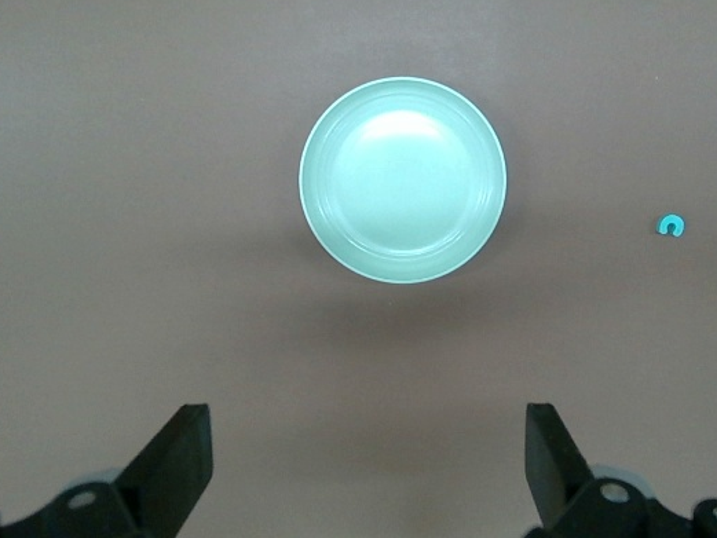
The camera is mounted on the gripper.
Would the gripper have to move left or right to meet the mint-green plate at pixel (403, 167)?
right
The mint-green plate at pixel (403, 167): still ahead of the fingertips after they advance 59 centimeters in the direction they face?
no
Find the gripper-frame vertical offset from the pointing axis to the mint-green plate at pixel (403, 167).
up 7.6 centimeters
